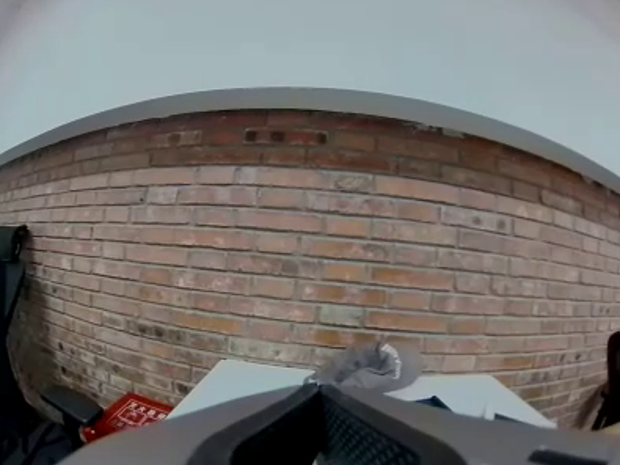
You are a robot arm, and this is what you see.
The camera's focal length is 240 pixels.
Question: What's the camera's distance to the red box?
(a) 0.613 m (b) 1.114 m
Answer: a

